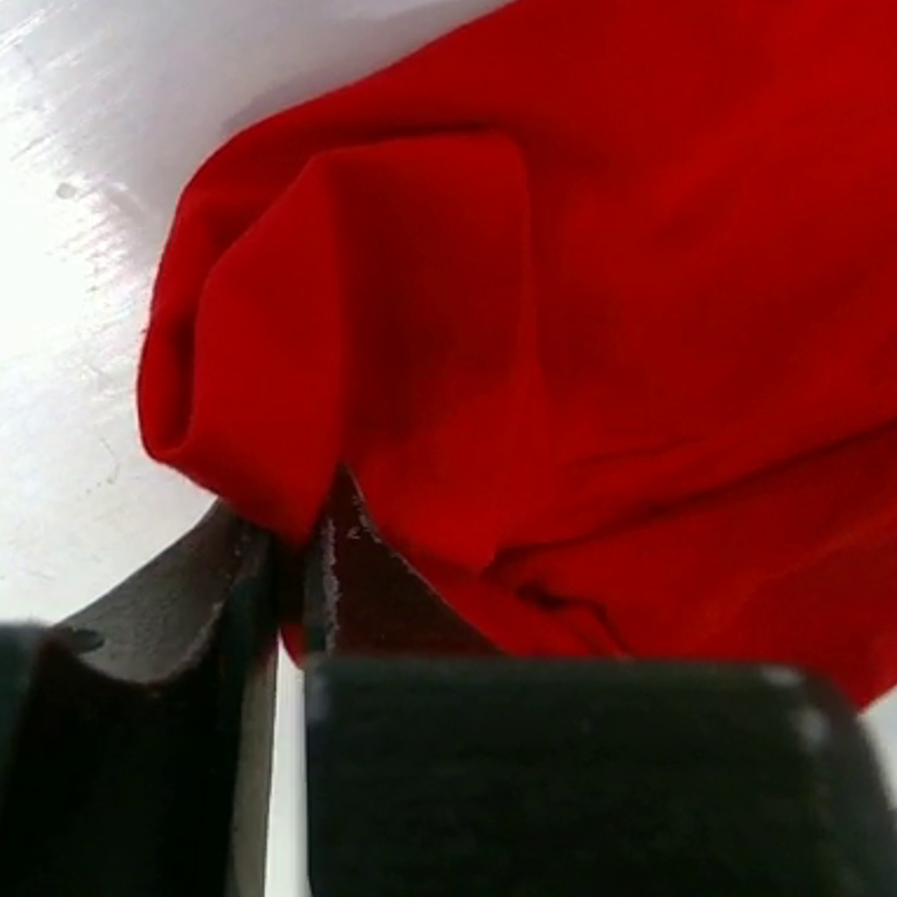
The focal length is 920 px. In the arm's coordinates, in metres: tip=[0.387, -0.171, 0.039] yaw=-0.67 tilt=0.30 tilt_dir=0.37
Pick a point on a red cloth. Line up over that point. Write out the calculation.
Red cloth: pixel (675, 291)
Where the gripper would land: (286, 368)
Offset right in the picture ≈ 0.068 m
Offset up in the picture ≈ 0.018 m
Picture right, in the arm's axes = (cos(yaw), sin(yaw)) = (cos(-0.67), sin(-0.67)) = (0.784, -0.621)
Picture up, in the arm's axes = (-sin(yaw), cos(yaw)) = (0.621, 0.784)
Move = offset right × picture right + offset up × picture up = 0.068 × (0.784, -0.621) + 0.018 × (0.621, 0.784) = (0.064, -0.028) m
Target = tip + move = (0.387, -0.171) + (0.064, -0.028) = (0.451, -0.199) m
Length of the move = √(0.064² + (-0.028)²) = 0.070 m
Lined up to begin with (within 0.02 m)? 0.070 ≥ 0.02, so no
